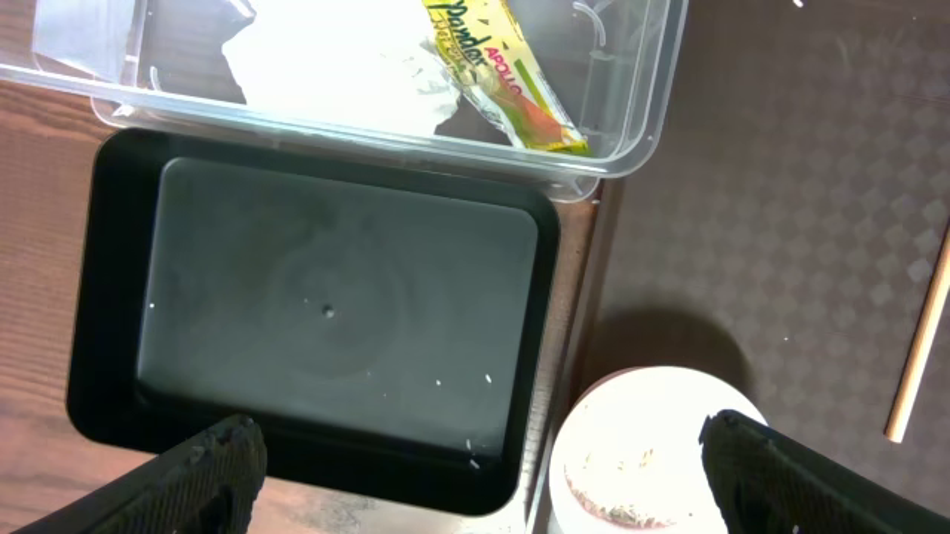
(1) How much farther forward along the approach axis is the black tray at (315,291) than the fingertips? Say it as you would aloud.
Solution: Eight inches
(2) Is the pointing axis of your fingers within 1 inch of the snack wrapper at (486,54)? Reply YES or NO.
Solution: NO
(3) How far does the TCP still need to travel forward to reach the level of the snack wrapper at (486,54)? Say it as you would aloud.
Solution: Nine inches
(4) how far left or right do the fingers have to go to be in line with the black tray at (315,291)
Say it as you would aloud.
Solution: Left by four inches
